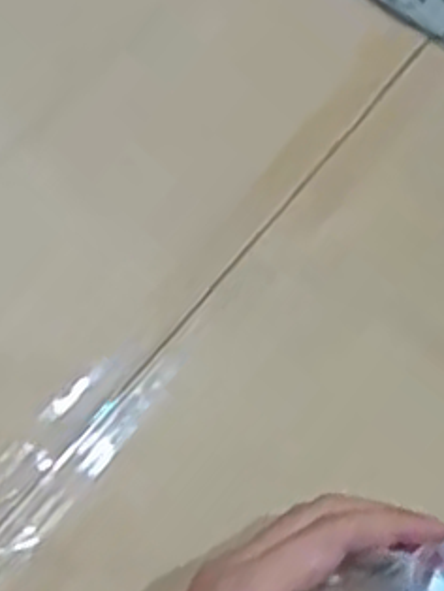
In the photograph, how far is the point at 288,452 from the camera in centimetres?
55.7

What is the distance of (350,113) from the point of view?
629 millimetres

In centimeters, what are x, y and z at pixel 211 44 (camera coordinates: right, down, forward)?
(-0.6, -14.5, 67.2)

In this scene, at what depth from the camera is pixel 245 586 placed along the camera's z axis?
436 millimetres

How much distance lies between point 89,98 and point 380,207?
0.616 ft

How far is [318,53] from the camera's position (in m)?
0.653

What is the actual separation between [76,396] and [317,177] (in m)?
0.169

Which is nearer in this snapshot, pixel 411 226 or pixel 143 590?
pixel 143 590

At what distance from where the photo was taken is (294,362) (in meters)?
0.569

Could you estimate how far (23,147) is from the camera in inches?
26.01

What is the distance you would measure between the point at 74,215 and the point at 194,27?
5.35 inches

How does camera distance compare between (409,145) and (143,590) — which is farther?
(409,145)

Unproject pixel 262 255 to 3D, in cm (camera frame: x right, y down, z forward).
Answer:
(2.1, -2.1, 58.9)

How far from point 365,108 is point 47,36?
19.5 cm

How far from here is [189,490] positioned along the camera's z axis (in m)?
0.542

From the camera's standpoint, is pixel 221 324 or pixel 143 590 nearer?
pixel 143 590

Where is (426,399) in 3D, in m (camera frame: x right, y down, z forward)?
(0.103, 0.052, 0.579)

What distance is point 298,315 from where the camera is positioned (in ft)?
1.881

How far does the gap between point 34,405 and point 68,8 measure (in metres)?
0.261

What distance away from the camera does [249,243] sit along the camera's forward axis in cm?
59.1

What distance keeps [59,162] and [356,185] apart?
170 millimetres
